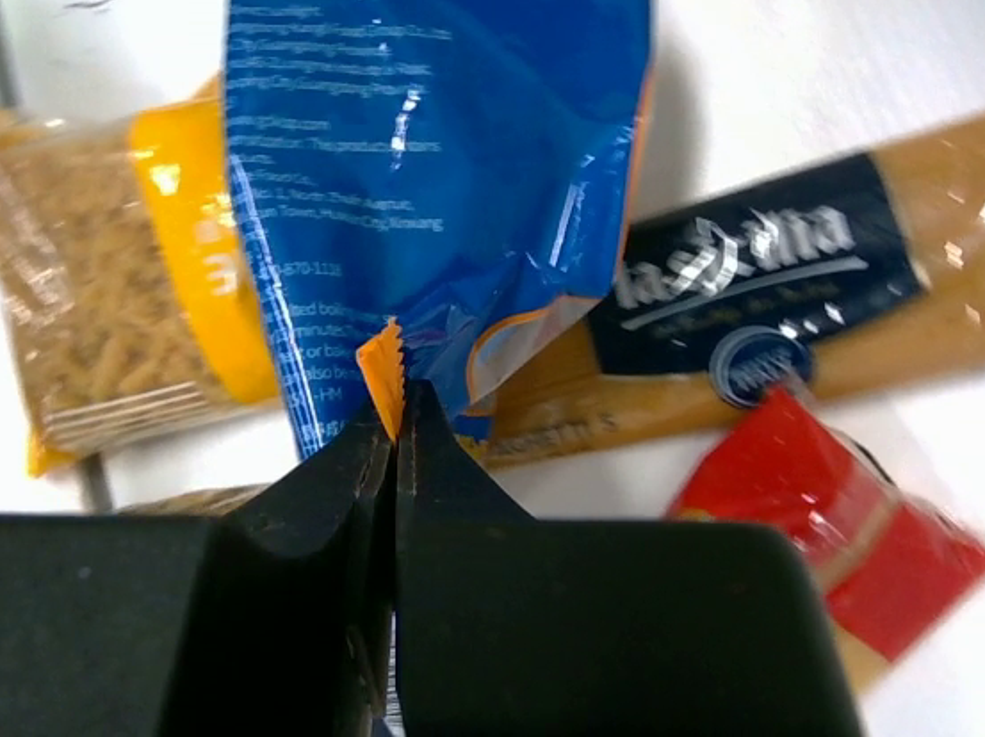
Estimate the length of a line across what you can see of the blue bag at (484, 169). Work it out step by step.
True span ~ 9.1 cm
Endpoints: (230, 169), (631, 169)
Apparent span = 631 - 230 = 401 px
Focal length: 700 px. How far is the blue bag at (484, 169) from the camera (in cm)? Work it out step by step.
Distance = focal length * true span / apparent span = 700 * 9.1 / 401 = 15.9 cm
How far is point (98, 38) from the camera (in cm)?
38.8
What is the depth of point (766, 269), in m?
0.23
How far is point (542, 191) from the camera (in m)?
0.16
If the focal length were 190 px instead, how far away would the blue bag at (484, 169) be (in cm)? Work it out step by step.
Distance = focal length * true span / apparent span = 190 * 9.1 / 401 = 4.3 cm
